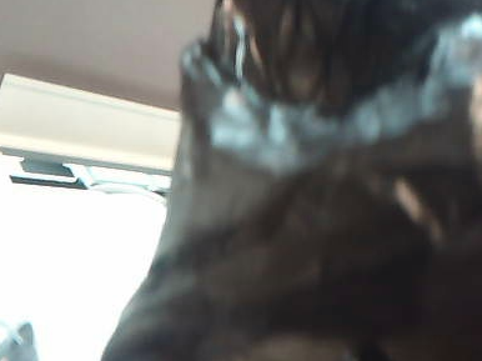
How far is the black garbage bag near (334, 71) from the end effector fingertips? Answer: 2.0 inches.
